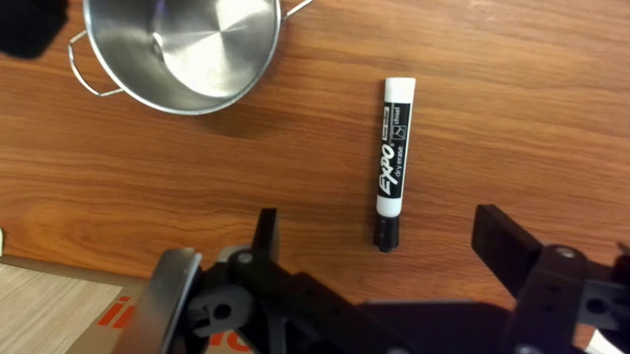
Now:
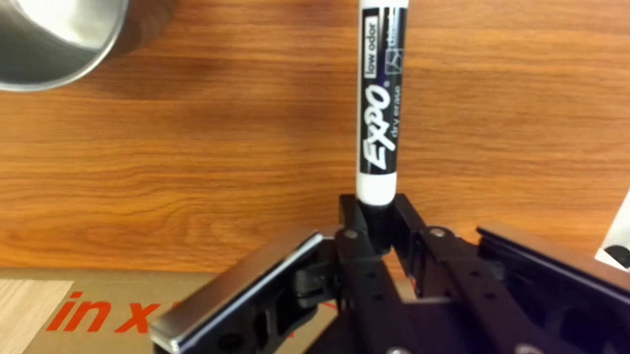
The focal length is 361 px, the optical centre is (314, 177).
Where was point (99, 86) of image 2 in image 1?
[200, 122]
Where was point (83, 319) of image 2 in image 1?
[129, 320]
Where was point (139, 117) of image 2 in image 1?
[222, 149]
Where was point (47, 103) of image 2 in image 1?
[155, 129]
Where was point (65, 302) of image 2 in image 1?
[115, 303]
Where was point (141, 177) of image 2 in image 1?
[210, 199]
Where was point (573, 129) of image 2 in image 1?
[572, 206]
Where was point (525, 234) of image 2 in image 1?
moved
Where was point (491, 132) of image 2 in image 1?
[504, 200]
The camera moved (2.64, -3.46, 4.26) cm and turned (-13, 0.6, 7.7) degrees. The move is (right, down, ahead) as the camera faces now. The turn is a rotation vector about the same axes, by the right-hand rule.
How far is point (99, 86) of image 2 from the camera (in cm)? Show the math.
Match in image 1: (200, 122)
Lens distortion: small
With the camera's turn undone = (200, 122) rotated by (13, -0.6, -7.7) degrees = (177, 51)
Parallax in x = 177 − 99 = 78 px
Pixels from centre = 177 − 314 = -137 px
Depth = (focal length × move right − pixels from centre × move ahead) / parallax = (361 × 2.64 − (-137) × 4.26) / 78 = (953.04 − (-583.62)) / 78 = 1536.66 / 78 = 19.7 cm
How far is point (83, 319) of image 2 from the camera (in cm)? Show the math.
Match in image 1: (129, 320)
Lens distortion: small
With the camera's turn undone = (129, 320) rotated by (13, -0.6, -7.7) degrees = (151, 254)
Parallax in x = 151 − 83 = 68 px
Pixels from centre = 151 − 314 = -163 px
Depth = (focal length × move right − pixels from centre × move ahead) / parallax = (361 × 2.64 − (-163) × 4.26) / 68 = (953.04 − (-694.38)) / 68 = 1647.42 / 68 = 24.2 cm
